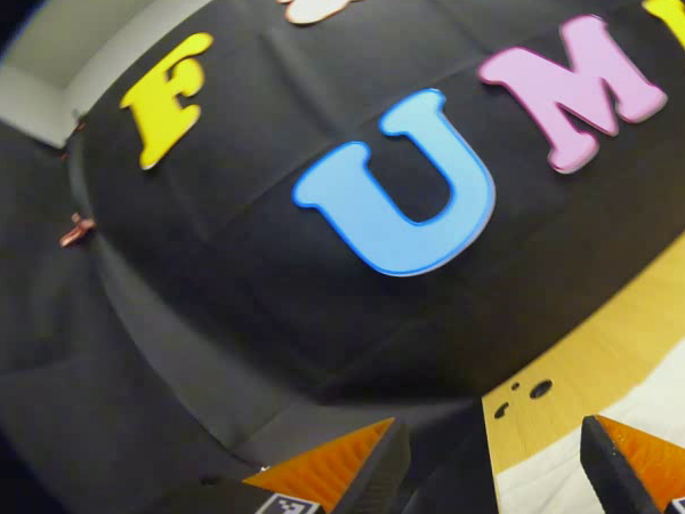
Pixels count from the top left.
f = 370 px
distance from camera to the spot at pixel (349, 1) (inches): 22.6
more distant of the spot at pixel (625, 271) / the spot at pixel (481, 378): spot at pixel (481, 378)
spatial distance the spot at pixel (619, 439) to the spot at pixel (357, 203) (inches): 22.5
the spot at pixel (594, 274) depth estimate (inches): 23.2
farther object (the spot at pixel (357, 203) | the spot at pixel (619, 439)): spot at pixel (357, 203)
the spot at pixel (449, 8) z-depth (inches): 21.4
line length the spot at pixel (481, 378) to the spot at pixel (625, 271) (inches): 16.2
